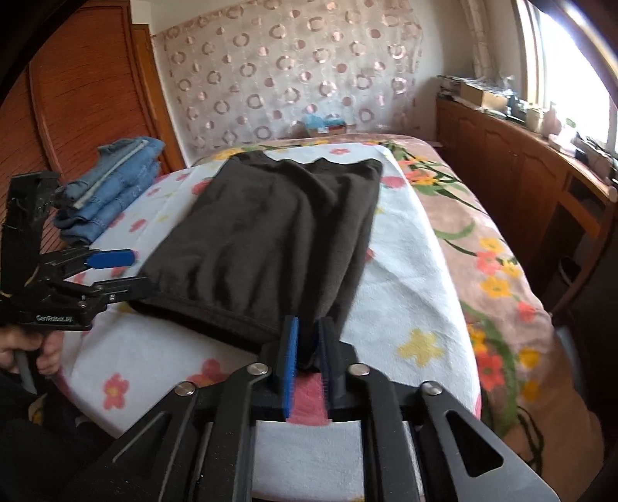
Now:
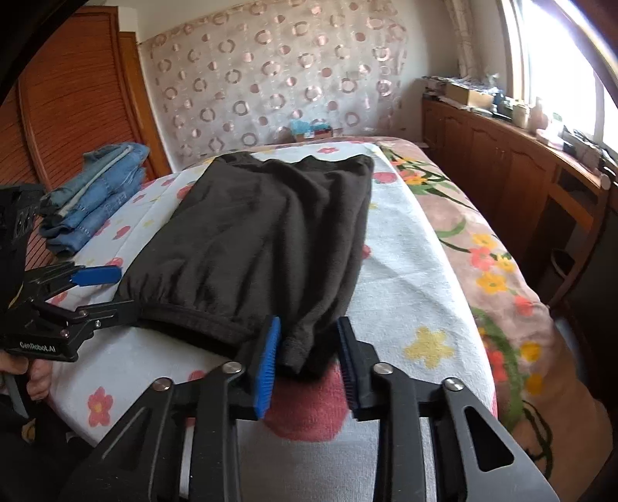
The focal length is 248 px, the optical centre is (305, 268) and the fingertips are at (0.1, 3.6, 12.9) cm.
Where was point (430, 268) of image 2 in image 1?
[428, 274]
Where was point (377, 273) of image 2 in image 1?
[378, 276]
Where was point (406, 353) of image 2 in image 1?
[399, 351]
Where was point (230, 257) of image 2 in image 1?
[243, 256]
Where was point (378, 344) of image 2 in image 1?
[375, 342]
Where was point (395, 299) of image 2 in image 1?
[393, 302]
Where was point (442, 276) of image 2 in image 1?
[439, 282]
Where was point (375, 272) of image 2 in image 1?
[377, 275]
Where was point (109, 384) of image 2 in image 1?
[126, 369]
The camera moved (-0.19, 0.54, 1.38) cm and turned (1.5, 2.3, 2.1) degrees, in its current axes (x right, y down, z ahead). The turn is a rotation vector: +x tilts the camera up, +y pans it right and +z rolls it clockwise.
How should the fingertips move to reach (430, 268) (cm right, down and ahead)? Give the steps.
Same point in image 1: (428, 274)
Lens distortion: small
Without the rotation = (428, 274) rotated by (-1.5, -2.3, -2.1) degrees = (416, 276)
Disparity in x = 416 - 430 = -14 px
Pixels from centre = 416 - 305 = 111 px
Depth = (focal length · move right - pixels from centre · move ahead) / disparity = (248 · (-0.19) - 111 · 1.38) / (-14) = (-47.12 - 153.18) / (-14) = -200.3 / (-14) = 14.3 cm
Right of the camera ≈ 7.9 cm
Down from the camera ≈ 0.0 cm
Offset = (right, down, depth) - fingertips = (7.9, 0.0, 14.3) - (0.1, 3.6, 12.9) = (7.8, -3.6, 1.4) cm
Between the fingers? no
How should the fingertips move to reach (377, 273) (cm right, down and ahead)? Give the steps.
Same point in image 1: (378, 276)
Lens distortion: small
Without the rotation = (378, 276) rotated by (-1.5, -2.3, -2.1) degrees = (368, 280)
Disparity in x = 368 - 377 = -9 px, too small to triangulate
Estimated depth ≈ 15.2 cm
Right of the camera ≈ 4.6 cm
Down from the camera ≈ 0.3 cm
Offset = (right, down, depth) - fingertips = (4.6, 0.3, 15.2) - (0.1, 3.6, 12.9) = (4.5, -3.3, 2.3) cm
Between the fingers? no
